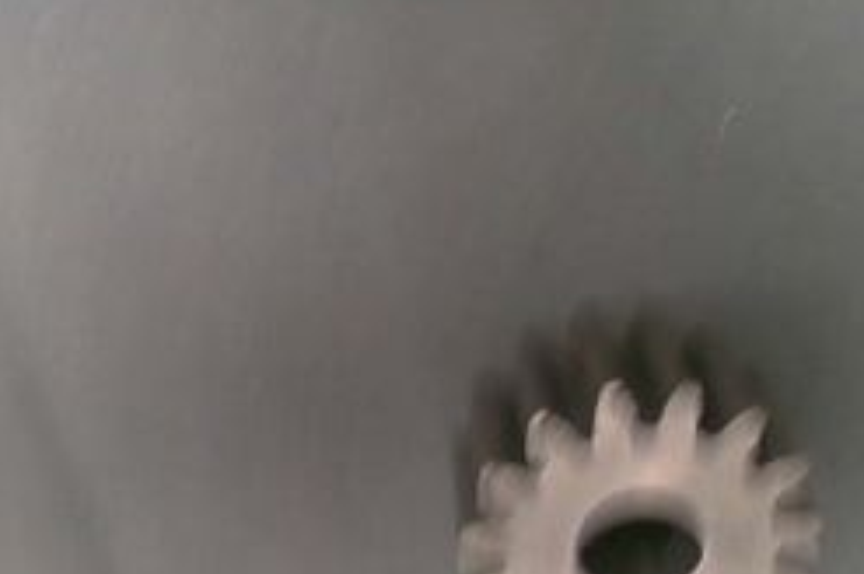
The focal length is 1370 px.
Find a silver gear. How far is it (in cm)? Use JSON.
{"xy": [687, 474], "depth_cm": 15.5}
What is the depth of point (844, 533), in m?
0.19
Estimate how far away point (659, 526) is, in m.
0.17
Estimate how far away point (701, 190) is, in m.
0.17
